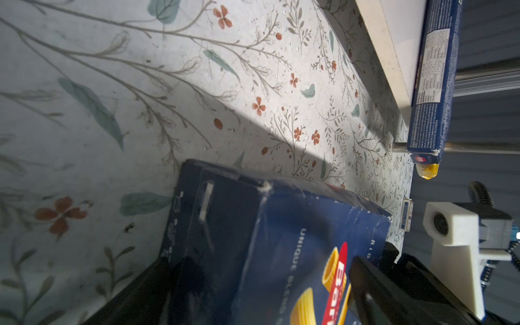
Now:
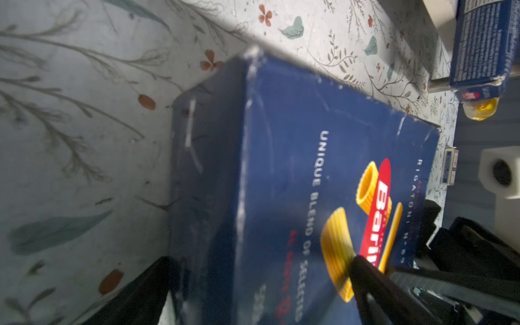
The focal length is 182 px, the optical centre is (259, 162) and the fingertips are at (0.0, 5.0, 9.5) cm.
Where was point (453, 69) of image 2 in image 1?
[409, 139]
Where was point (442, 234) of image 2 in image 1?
[394, 268]
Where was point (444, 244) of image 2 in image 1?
[394, 274]
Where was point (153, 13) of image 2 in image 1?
[233, 69]
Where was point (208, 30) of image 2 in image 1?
[260, 84]
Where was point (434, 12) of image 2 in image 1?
[397, 98]
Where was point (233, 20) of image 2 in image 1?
[275, 81]
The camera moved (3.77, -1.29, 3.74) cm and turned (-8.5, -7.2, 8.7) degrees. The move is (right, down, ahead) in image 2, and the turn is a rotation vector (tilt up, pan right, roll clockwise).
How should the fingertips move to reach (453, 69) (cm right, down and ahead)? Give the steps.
Same point in image 1: (409, 139)
Lens distortion: small
Without the rotation = (409, 139) rotated by (8.5, 7.2, -8.7) degrees = (452, 77)
Shift in y = 77 − 69 = 8 px, too small to triangulate
Depth ≈ 17.5 cm
Right of the camera ≈ 18.7 cm
Down from the camera ≈ -8.4 cm
Offset = (right, down, depth) − fingertips = (18.7, -8.4, 17.5) − (0.0, 5.0, 9.5) = (18.7, -13.4, 8.0) cm
Is that point where the fingertips would close? no
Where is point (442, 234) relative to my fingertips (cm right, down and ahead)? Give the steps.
Same point in image 1: (394, 268)
Lens distortion: small, but non-square pixels can throw off triangulation
Depth ≈ 19.5 cm
Right of the camera ≈ 19.6 cm
Down from the camera ≈ 7.2 cm
Offset = (right, down, depth) − fingertips = (19.6, 7.2, 19.5) − (0.0, 5.0, 9.5) = (19.6, 2.2, 10.0) cm
Is that point where the fingertips would close? no
